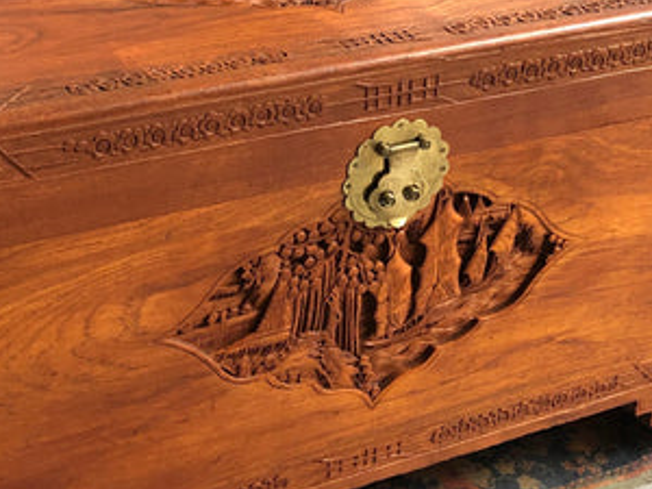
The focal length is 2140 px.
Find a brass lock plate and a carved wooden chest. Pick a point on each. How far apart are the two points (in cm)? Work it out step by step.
Brass lock plate: pixel (396, 174), depth ≈ 203.0 cm
Carved wooden chest: pixel (240, 203), depth ≈ 198.8 cm
Difference across the image ≈ 15.1 cm
Depth difference = 203.0 - 198.8 = 4.2 cm
Total distance = √(difference across the image² + depth difference²) = √(15.1² + 4.2²) = 15.7 cm
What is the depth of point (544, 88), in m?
2.075
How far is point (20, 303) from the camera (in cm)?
192.3
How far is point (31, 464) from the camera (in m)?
1.991
